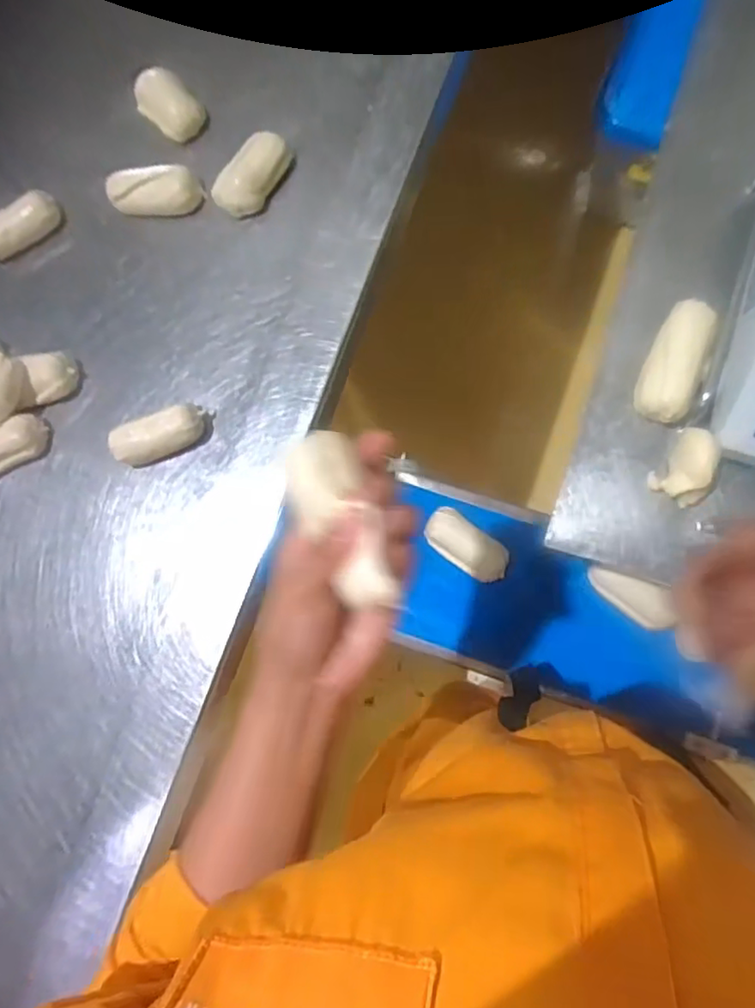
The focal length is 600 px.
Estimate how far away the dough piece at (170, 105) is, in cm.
62.8
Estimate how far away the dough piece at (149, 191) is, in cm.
61.5
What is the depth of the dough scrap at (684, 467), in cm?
42.4
